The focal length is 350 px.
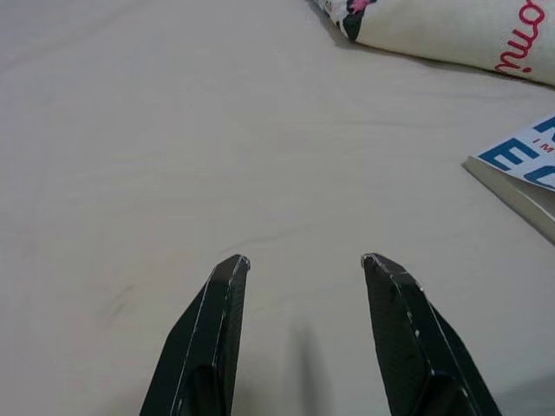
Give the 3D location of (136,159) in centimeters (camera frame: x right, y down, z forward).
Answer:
(-12.7, -4.3, 31.7)

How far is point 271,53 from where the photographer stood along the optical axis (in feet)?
1.370

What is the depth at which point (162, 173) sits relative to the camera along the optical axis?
11.99 inches

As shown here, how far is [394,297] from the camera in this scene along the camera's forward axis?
0.281 ft

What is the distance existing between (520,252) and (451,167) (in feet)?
0.280

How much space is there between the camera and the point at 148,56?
42.7 centimetres

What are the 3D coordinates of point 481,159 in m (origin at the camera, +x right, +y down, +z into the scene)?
(0.164, -0.039, 0.287)

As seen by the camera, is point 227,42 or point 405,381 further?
point 227,42

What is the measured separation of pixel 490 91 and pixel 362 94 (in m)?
0.128

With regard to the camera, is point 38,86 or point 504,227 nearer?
point 504,227

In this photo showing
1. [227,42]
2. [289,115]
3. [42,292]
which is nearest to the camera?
[42,292]

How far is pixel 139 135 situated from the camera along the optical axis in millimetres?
337

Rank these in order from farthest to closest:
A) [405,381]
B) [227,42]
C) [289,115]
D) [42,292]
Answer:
[227,42]
[289,115]
[42,292]
[405,381]

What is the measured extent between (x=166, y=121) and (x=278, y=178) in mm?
134

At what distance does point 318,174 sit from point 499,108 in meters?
0.196

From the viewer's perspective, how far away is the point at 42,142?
0.336m

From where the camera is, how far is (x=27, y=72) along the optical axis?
0.415 meters

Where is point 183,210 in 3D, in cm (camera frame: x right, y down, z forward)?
(-7.5, 0.2, 28.0)

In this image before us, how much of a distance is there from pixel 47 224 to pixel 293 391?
22.2 cm

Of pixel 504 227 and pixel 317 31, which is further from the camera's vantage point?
pixel 317 31

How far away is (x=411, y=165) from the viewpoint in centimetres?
30.0

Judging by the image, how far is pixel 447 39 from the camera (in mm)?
367

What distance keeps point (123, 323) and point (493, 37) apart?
0.413 meters
